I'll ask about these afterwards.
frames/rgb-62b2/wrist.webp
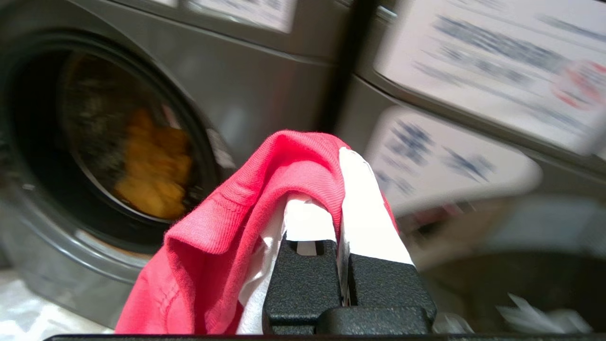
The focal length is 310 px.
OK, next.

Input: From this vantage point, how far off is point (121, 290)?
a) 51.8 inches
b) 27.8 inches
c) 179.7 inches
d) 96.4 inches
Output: b)
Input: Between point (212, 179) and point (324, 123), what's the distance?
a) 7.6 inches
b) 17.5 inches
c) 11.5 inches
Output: a)
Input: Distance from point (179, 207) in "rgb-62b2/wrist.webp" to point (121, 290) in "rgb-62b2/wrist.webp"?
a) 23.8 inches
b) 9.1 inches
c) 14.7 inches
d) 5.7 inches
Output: b)
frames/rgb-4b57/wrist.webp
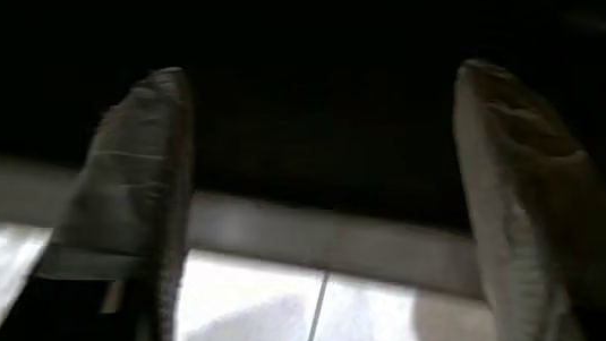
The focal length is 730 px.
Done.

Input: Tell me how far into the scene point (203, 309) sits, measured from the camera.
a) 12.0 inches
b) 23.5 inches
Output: b)
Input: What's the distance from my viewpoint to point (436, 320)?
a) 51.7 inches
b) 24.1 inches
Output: b)
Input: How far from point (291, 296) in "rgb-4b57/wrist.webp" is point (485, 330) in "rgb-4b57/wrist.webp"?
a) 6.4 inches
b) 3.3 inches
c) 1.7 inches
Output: a)
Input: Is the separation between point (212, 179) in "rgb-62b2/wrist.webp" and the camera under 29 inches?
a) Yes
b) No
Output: a)
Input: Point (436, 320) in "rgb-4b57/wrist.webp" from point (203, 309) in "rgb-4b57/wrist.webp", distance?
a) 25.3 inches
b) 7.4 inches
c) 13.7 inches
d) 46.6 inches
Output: b)
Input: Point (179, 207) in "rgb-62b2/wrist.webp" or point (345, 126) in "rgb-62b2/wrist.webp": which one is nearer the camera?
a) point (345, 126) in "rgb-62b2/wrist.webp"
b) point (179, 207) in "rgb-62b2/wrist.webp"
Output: a)
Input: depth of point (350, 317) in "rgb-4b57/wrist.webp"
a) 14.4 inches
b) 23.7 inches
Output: b)
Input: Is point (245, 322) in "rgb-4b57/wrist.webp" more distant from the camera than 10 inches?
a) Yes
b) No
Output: a)
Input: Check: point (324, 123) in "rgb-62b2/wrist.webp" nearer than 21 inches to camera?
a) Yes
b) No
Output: a)
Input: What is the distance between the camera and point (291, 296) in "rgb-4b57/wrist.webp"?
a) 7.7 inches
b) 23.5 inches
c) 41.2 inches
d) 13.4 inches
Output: b)
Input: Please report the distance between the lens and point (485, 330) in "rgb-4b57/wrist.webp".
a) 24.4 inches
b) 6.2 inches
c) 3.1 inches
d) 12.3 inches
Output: a)
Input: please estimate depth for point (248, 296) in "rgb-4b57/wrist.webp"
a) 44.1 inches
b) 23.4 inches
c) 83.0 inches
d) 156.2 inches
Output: b)
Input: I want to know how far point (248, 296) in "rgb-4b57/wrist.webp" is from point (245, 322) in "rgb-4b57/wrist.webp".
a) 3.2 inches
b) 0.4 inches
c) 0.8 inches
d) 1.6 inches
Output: c)
